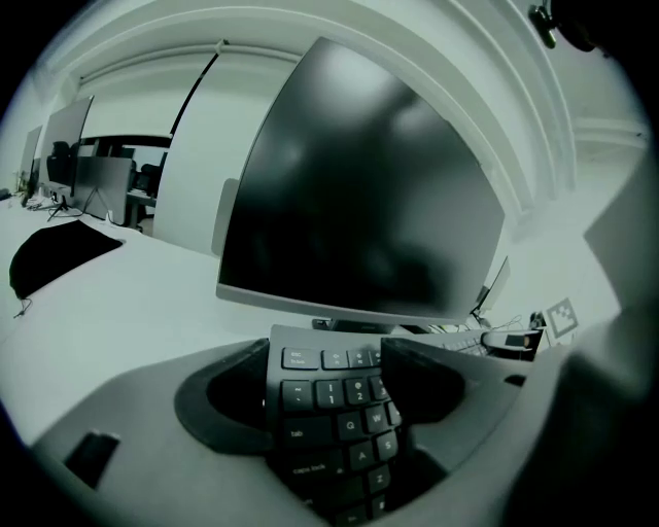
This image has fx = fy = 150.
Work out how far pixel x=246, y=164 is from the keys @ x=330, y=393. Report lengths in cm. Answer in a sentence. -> The vector from pixel x=246, y=164 to the keys @ x=330, y=393 has a length of 18.1 centimetres.
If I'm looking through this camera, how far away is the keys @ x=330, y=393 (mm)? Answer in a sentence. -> Looking through the camera, the keys @ x=330, y=393 is about 71 millimetres away.
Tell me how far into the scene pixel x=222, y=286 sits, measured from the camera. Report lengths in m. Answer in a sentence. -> From the lens, pixel x=222, y=286 is about 0.139 metres away.
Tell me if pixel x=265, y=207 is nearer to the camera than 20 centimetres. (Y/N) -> Y
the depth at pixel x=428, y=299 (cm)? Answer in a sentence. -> Looking through the camera, pixel x=428, y=299 is about 24.2 centimetres away.
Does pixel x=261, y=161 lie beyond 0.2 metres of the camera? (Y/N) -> N
